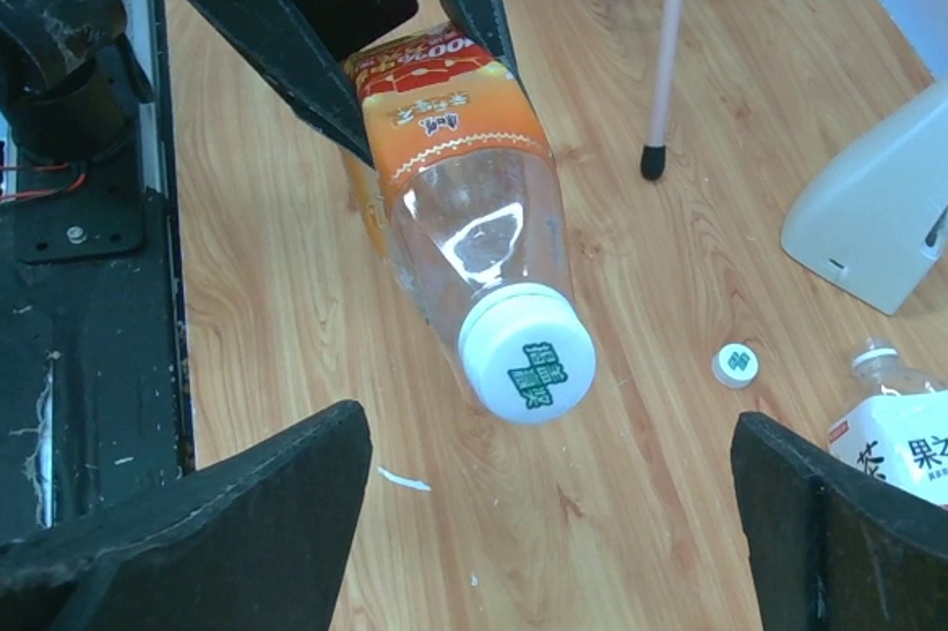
[request] Which lateral direction decreases the gripper's distance from the label?
[reply] Right.
[request] Compared with the white cap located at 528,354, is the label on the right or the left in the picture?
[reply] Right.
[request] Okay, so there's the label. Is the white cap located at 528,354 farther from the camera than that, or closer?
[reply] Closer.
